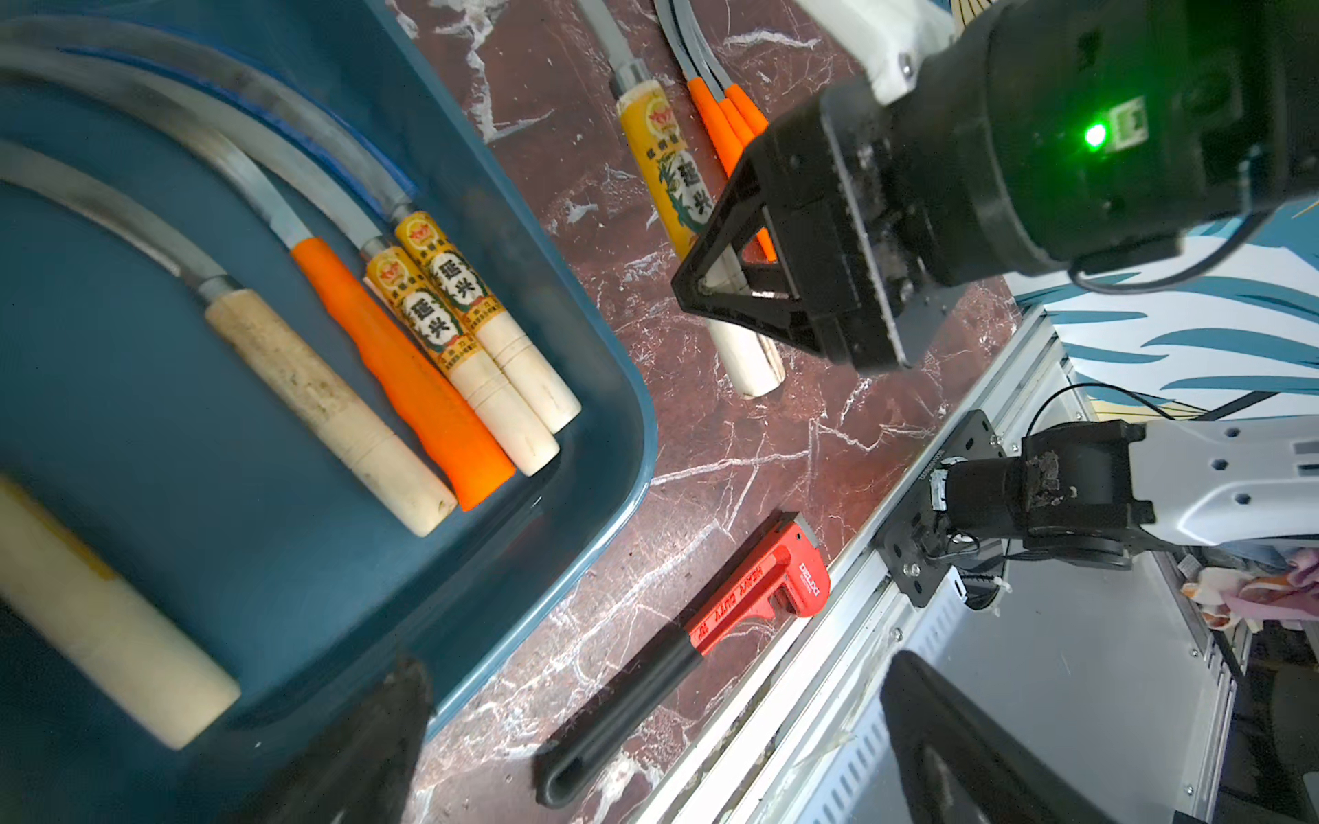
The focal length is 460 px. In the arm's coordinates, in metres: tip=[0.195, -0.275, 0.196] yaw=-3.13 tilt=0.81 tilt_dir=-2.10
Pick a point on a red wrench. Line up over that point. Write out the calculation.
Red wrench: at (756, 592)
Going straight down, the gripper lands at: (526, 589)
Offset right in the picture: about 0.161 m
Offset up in the picture: about -0.020 m
Picture right, in the arm's axes = (cos(yaw), sin(yaw)) = (cos(-3.13), sin(-3.13)) = (-1.000, -0.012)
Picture up, in the arm's axes = (-sin(yaw), cos(yaw)) = (0.012, -1.000)
Move = offset right * picture right + offset up * picture up = 0.161 * (-1.000, -0.012) + (-0.020) * (0.012, -1.000) = (-0.161, 0.018) m
Goal = tip + move = (0.195, -0.275) + (-0.161, 0.018) = (0.034, -0.257) m
Length of the move = sqrt((-0.161)^2 + 0.018^2) = 0.162 m
Lined up already (within 0.02 m)? 0.162 >= 0.02, so no
